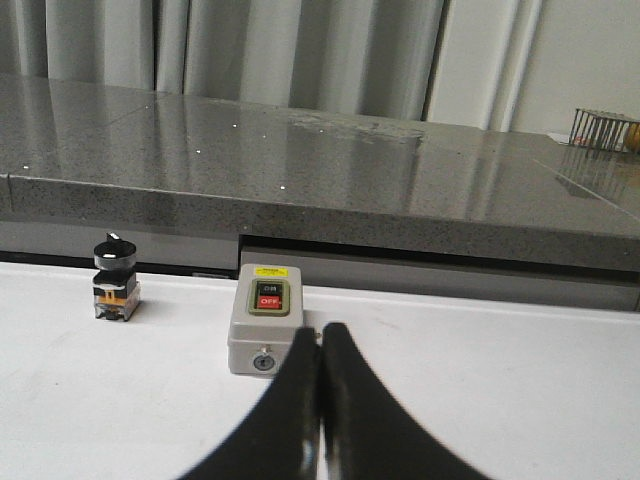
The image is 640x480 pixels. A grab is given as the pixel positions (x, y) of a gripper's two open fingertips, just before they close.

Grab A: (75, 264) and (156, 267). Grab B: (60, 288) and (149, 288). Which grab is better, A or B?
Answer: A

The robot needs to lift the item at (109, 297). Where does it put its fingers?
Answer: [[81, 269], [149, 265]]

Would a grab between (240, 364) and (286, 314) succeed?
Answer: No

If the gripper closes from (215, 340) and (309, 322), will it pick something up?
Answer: Yes

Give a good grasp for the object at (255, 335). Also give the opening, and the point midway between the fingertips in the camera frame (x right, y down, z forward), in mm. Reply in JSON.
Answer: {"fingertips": [[220, 317], [311, 323]], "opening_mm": 80, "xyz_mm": [-44, 81, 433]}

